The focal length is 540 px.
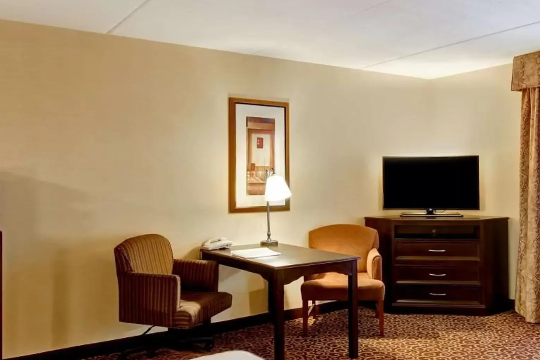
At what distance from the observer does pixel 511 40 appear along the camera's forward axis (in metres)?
4.44

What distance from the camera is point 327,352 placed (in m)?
4.26

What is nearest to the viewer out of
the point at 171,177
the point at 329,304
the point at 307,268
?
the point at 307,268

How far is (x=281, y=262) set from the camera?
154 inches

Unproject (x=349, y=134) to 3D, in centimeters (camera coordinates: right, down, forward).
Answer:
(87, -48, 572)

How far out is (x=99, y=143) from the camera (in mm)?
4418

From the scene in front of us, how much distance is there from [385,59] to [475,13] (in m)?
1.53

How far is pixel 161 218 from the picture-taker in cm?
468

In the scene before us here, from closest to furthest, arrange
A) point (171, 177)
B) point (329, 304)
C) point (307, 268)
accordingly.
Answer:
point (307, 268)
point (171, 177)
point (329, 304)

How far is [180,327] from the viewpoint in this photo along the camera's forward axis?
12.9 ft

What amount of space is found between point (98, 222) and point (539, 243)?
3959 mm

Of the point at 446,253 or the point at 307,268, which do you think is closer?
the point at 307,268

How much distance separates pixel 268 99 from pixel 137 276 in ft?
6.90

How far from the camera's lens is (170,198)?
471 centimetres

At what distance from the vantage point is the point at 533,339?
4391 mm

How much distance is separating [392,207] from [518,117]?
5.26ft

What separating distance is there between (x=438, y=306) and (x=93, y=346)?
3.18m

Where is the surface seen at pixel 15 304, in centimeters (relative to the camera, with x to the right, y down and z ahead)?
(-182, 90, 410)

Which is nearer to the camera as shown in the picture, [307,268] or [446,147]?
[307,268]

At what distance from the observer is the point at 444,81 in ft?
19.8

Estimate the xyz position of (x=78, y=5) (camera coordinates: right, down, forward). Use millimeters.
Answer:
(-1246, -1149, 3753)

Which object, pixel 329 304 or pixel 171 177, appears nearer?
pixel 171 177

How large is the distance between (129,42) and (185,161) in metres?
1.06
